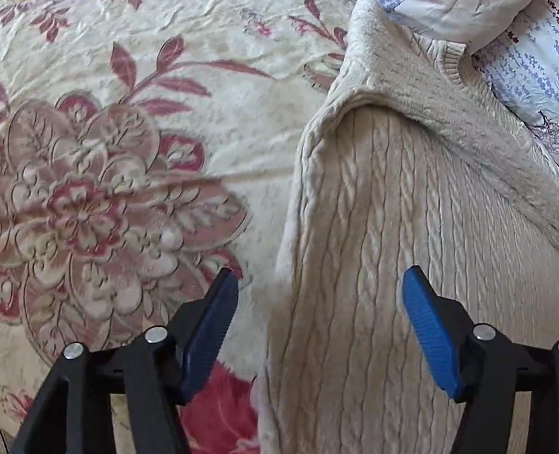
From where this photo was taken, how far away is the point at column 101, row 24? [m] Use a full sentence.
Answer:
From the viewpoint of this photo, the point at column 101, row 24 is 0.151 m away.
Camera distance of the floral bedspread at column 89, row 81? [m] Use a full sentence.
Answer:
The camera is separated from the floral bedspread at column 89, row 81 by 0.137 m.
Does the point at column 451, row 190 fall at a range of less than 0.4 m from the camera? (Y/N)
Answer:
Y
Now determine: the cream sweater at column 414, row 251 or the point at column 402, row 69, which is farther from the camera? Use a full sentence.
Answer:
Of the two, the cream sweater at column 414, row 251 and the point at column 402, row 69, the farther is the point at column 402, row 69.
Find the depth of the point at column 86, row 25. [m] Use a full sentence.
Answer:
From the lens, the point at column 86, row 25 is about 0.147 m away.
